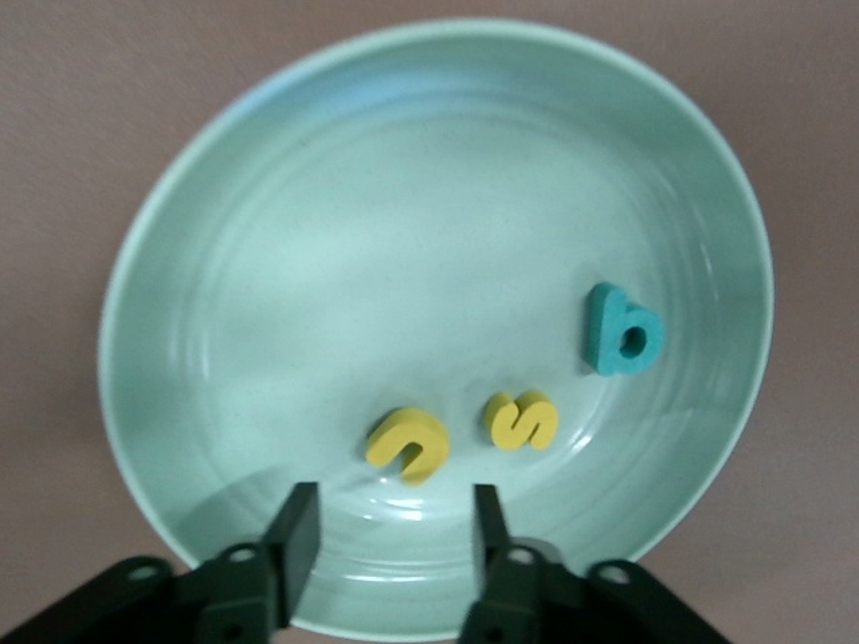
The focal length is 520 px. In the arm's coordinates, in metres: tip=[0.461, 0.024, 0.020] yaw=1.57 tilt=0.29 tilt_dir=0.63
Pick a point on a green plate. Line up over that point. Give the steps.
Green plate: pixel (404, 203)
Spot straight below the gripper: (391, 475)
Gap right in the image: about 0.007 m
Gap up in the image: about 0.094 m
Image right, in the arm's axes = (cos(yaw), sin(yaw)) = (cos(1.57), sin(1.57)) = (0.001, 1.000)
Image up, in the arm's axes = (-sin(yaw), cos(yaw)) = (-1.000, 0.001)
Move = gap right * image right + gap up * image up = 0.007 * (0.001, 1.000) + 0.094 * (-1.000, 0.001) = (-0.094, 0.007) m
New position = tip + move = (0.461, 0.024) + (-0.094, 0.007) = (0.367, 0.031) m
Length of the move = sqrt((-0.094)^2 + 0.007^2) = 0.094 m
Lined up to begin with (within 0.02 m)? 0.094 >= 0.02, so no
